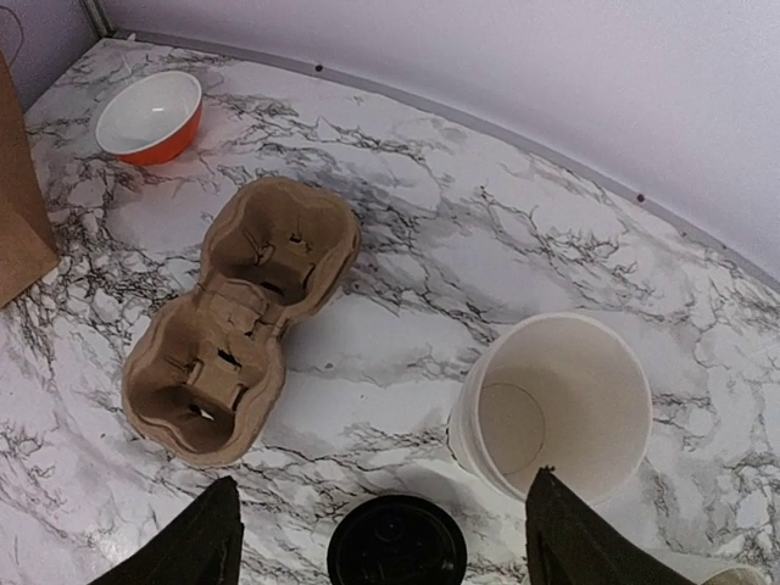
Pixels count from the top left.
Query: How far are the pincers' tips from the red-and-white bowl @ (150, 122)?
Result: 17.6 inches
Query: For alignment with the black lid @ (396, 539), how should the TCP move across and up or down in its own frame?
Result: right 0.4 inches / down 6.8 inches
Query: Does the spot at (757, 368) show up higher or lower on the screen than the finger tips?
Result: higher
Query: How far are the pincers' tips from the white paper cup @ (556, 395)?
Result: 6.9 inches
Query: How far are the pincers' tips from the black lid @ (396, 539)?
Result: 7.7 inches
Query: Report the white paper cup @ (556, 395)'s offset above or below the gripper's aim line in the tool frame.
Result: down 2.8 inches
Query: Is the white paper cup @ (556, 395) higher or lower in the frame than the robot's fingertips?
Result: higher
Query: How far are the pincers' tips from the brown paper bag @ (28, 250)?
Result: 15.7 inches
